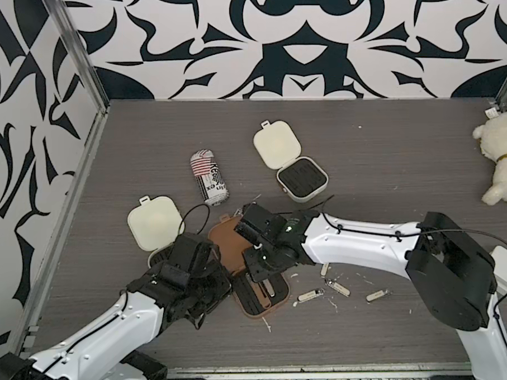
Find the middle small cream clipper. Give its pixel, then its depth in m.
(345, 290), 0.880 m
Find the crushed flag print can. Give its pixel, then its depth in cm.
(214, 188), 100.0 cm
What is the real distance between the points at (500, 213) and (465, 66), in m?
0.426
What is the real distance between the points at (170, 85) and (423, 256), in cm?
92.7
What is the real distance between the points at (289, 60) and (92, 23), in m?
0.511
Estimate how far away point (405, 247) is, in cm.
53.2
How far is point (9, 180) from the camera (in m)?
0.874
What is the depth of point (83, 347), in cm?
49.0
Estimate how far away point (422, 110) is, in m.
1.248
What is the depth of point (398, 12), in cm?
105.5
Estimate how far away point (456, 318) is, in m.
0.517
